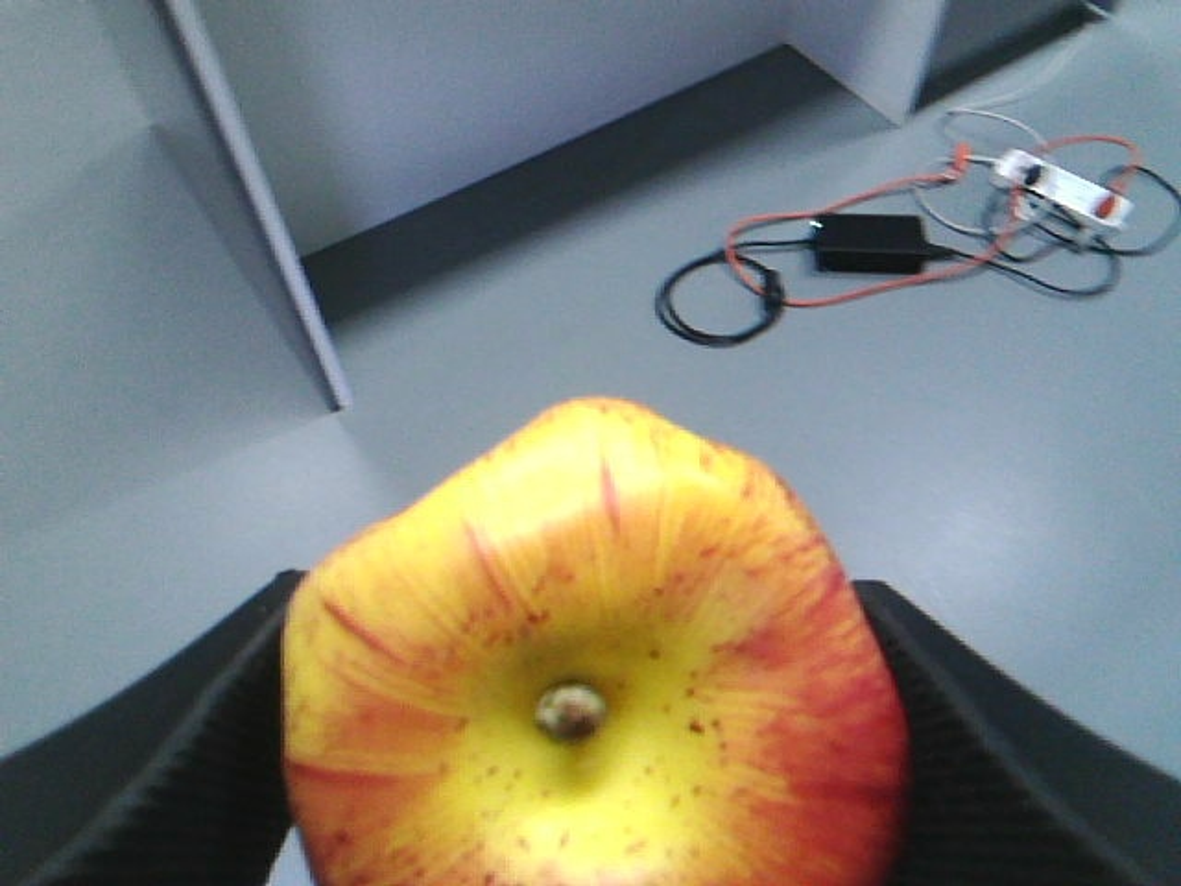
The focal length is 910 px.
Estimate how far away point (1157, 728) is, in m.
1.085
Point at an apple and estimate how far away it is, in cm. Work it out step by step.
Location: (596, 665)
Opposite edges: (285, 642), (875, 642)
Size in the image = 875 − 285 = 590 px
Real size ≈ 6.0 cm
Distance = focal length × real size / size in the image = 910 × 6.0 / 590 = 9.3 cm
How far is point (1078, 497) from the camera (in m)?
1.262
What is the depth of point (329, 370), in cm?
125.0
